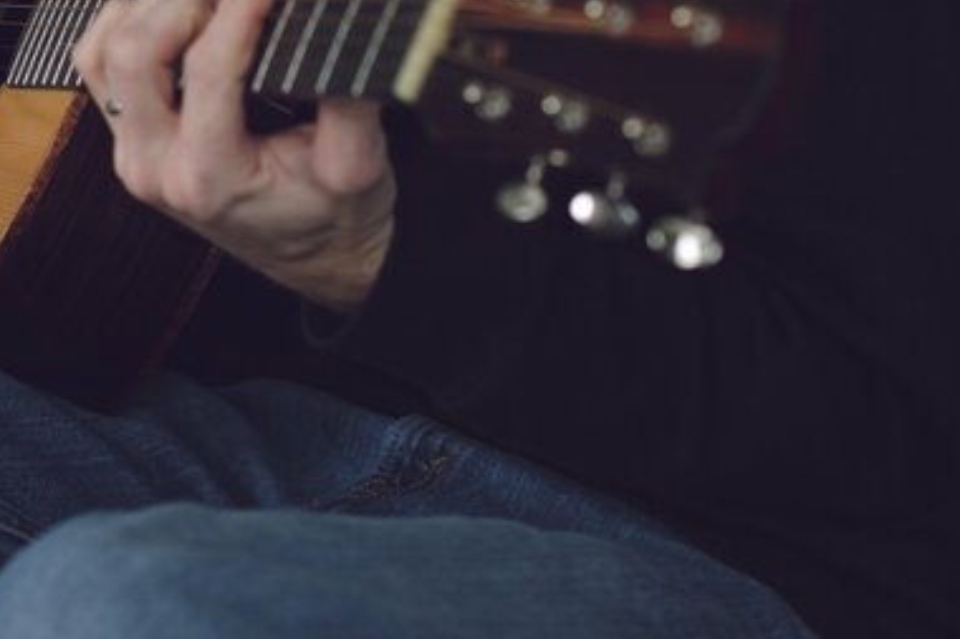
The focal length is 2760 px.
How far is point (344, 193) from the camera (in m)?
1.477
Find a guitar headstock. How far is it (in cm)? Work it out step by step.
Location: (615, 92)
Opposite edges: (418, 97), (771, 87)
Span in pixels = √((771 − 418)² + (97 − 87)²) = 353 px
True span ≈ 16.9 cm
Distance from the camera = focal length × true span / span in pixels = 2760 × 16.9 / 353 = 132.1 cm
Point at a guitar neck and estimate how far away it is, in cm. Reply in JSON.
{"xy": [291, 39], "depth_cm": 144.6}
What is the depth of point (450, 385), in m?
1.538
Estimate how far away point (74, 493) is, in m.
1.754
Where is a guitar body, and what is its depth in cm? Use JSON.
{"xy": [39, 160], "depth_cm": 175.6}
